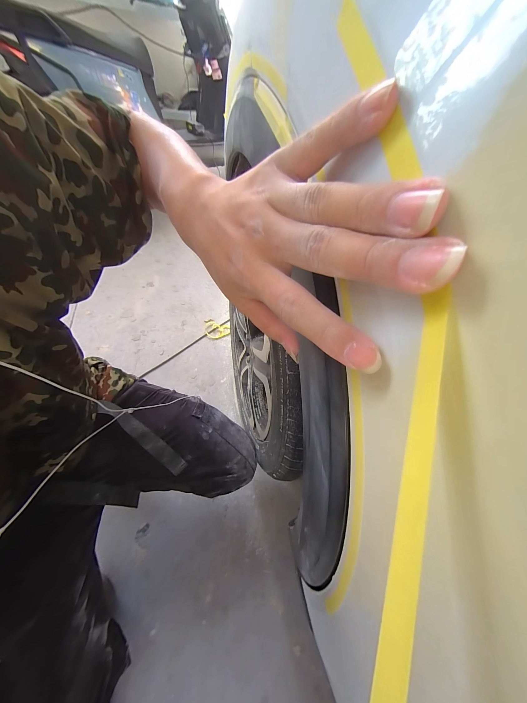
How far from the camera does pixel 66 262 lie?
21.7 centimetres

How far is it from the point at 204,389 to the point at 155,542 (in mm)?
466

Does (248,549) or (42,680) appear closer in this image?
(42,680)

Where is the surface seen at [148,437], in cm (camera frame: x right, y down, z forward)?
(-23.9, 17.9, 45.9)

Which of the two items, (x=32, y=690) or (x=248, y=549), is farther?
(x=248, y=549)

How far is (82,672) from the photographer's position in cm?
24.0

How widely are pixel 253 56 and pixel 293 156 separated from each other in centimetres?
24.1

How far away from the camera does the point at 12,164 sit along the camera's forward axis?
0.520ft

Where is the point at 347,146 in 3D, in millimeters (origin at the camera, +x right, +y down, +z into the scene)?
(36, -89, 96)

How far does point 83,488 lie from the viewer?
381 millimetres

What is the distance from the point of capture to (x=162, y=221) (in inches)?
54.83

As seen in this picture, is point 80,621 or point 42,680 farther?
point 80,621

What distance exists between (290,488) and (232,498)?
0.18 m

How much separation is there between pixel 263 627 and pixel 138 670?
0.29 metres

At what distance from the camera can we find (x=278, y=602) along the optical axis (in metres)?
0.57

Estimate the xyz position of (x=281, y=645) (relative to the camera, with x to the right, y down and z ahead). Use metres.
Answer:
(0.044, 0.713, 0.539)

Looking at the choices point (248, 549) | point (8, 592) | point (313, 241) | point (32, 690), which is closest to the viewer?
point (313, 241)

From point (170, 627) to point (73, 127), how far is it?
0.94 metres

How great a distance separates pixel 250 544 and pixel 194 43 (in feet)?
7.93

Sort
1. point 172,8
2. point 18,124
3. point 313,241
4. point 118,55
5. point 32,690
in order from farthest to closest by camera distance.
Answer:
1. point 172,8
2. point 118,55
3. point 32,690
4. point 18,124
5. point 313,241

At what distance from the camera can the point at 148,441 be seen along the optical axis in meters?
0.46

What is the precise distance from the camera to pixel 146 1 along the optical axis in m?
1.49

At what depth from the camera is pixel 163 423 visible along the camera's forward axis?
0.49 meters
